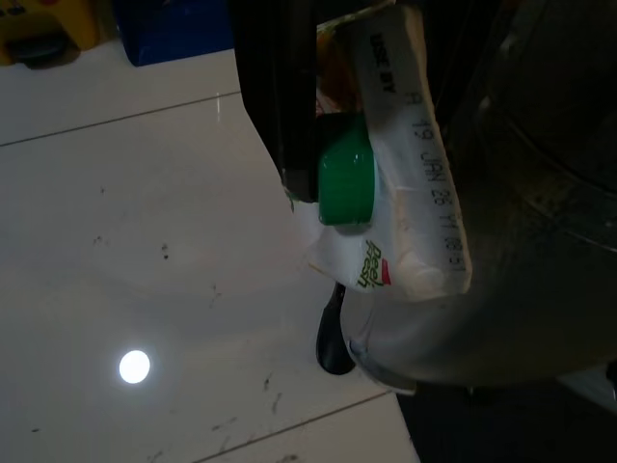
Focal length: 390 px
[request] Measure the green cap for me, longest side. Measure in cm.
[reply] Roughly 2.1 centimetres
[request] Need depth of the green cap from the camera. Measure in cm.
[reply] Roughly 8.4 centimetres
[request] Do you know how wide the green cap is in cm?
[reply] Roughly 1.2 centimetres
